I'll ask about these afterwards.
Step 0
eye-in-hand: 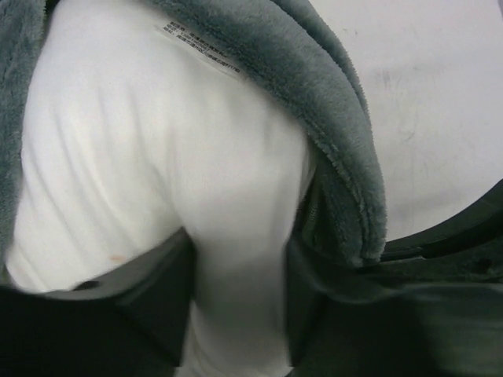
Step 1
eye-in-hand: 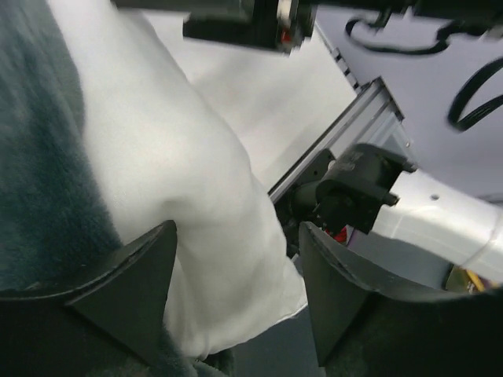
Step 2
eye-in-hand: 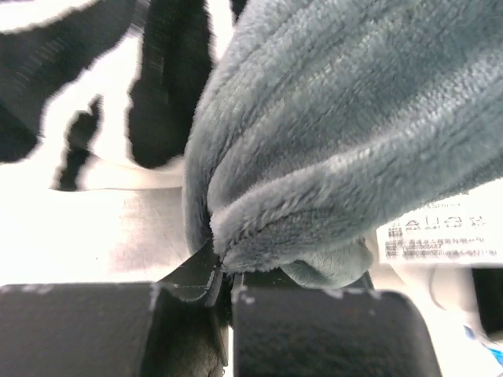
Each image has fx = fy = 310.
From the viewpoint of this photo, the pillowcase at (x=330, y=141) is 3.1 inches away.
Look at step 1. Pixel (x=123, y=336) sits 3.4 inches from the camera.
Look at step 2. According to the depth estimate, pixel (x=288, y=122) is 3.2 inches from the camera.
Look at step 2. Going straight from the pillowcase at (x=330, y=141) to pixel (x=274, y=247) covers 1.2 inches.
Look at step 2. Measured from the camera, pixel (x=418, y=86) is 2.7 inches away.
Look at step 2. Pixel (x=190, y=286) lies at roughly 2.9 inches from the camera.
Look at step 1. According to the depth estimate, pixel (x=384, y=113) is 21.1 inches from the camera.
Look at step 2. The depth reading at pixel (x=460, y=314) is 7.5 inches.
